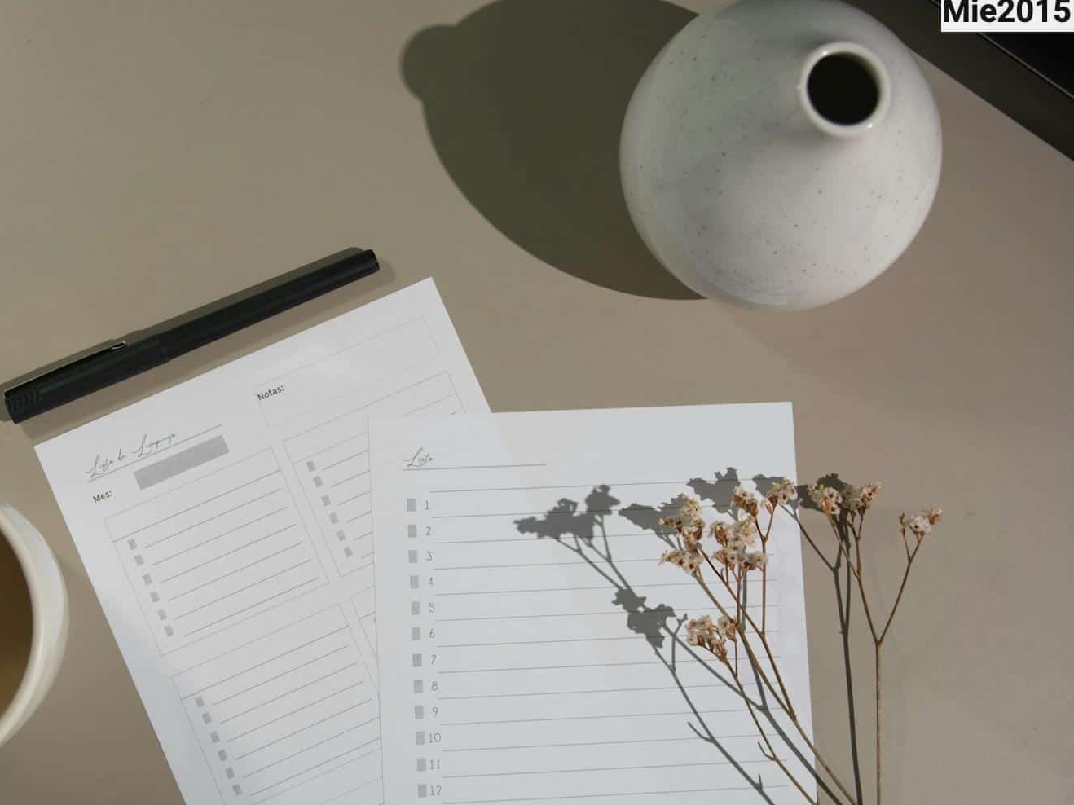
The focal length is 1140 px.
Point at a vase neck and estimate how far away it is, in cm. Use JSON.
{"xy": [843, 89], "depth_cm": 32.8}
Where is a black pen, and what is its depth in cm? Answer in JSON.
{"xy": [182, 335], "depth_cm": 39.1}
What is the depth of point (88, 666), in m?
0.395
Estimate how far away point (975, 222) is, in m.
0.408
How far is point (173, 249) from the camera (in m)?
0.402
